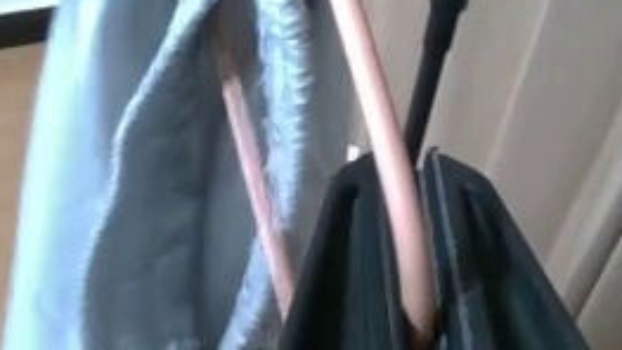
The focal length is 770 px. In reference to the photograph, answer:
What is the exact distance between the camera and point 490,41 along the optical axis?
100.7 centimetres

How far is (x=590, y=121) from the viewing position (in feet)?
2.84

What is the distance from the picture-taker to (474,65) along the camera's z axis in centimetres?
105.2

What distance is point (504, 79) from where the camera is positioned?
1017 mm

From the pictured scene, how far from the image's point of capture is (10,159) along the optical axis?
1634 mm
